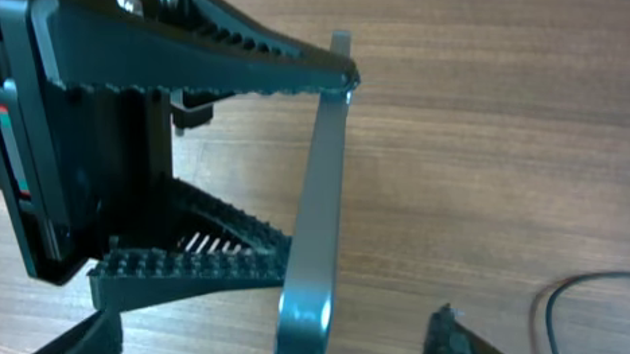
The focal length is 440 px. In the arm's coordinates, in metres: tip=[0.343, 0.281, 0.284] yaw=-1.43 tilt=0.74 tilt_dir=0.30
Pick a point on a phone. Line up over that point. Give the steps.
Phone: at (310, 213)
Going straight down, the gripper lands at: (324, 315)
Gap right in the image ≈ 0.010 m, ignoring height (the point only appears left of the landing spot because of the viewpoint)
Gap up in the image ≈ 0.021 m
Image right, in the arm's axes = (cos(yaw), sin(yaw)) = (cos(-1.43), sin(-1.43)) = (0.140, -0.990)
Image up, in the arm's axes = (-sin(yaw), cos(yaw)) = (0.990, 0.140)
Move = gap right · image right + gap up · image up = 0.010 · (0.140, -0.990) + 0.021 · (0.990, 0.140) = (0.022, -0.007) m
Goal = tip + move = (0.343, 0.281) + (0.022, -0.007) = (0.365, 0.274) m
Distance to move = √(0.022² + (-0.007)²) = 0.023 m
Lined up before the move (within 0.02 m)? 0.023 ≥ 0.02, so no
